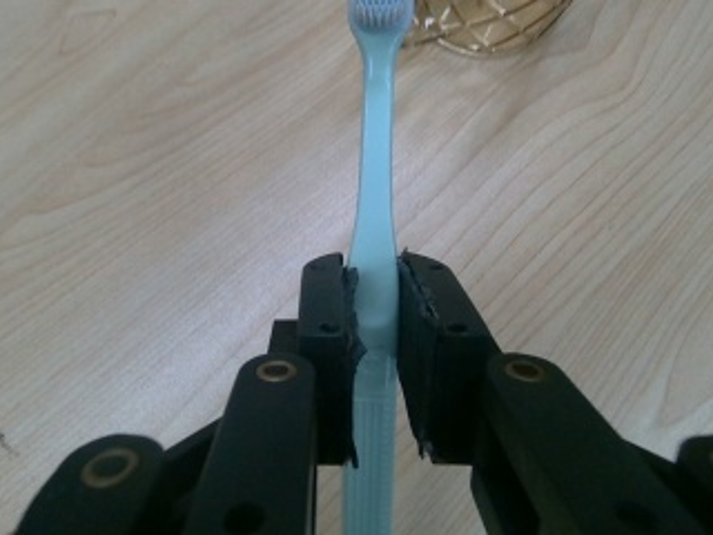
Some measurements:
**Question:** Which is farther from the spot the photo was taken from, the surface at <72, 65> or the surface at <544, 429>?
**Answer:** the surface at <72, 65>

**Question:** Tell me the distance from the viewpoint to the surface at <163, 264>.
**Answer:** 0.193 metres

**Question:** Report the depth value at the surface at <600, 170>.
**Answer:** 0.207 metres

